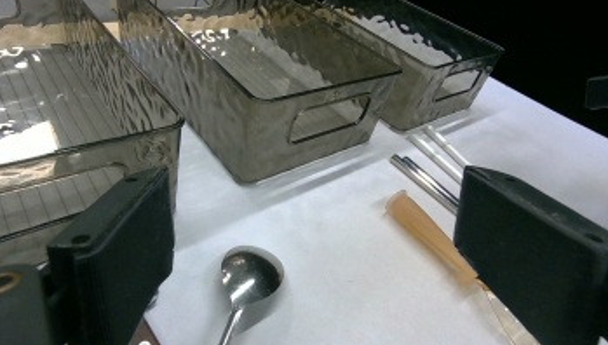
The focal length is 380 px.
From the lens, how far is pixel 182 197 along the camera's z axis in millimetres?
260

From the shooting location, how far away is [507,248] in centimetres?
8.0

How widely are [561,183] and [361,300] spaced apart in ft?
0.93

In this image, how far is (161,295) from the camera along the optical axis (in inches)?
8.07

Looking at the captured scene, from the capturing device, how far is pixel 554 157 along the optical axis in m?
0.43

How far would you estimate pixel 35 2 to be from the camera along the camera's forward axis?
0.33 metres

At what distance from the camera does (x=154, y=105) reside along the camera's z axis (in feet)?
0.74

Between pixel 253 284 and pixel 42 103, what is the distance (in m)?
0.23

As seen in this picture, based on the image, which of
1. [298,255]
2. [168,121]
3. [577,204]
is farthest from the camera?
[577,204]

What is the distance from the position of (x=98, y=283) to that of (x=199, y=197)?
8.15 inches

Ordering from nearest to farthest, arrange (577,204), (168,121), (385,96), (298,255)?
1. (168,121)
2. (298,255)
3. (385,96)
4. (577,204)

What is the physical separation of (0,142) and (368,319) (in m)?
0.28

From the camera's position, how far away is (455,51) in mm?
471

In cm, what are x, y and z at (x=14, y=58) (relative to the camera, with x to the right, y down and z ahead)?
(-26.8, -10.5, 33.1)

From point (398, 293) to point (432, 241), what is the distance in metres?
0.05

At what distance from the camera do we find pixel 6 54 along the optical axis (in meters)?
0.33

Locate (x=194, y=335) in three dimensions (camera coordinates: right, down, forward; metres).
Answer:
(-0.057, 0.084, 0.194)

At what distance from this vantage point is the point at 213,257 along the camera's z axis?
0.23m

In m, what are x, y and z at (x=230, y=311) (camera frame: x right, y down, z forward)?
(-0.041, 0.077, 0.211)

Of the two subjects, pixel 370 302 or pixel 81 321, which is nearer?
pixel 81 321

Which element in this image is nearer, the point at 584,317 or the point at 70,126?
the point at 584,317

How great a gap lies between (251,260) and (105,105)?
189mm

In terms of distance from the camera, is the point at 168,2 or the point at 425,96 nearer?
the point at 425,96
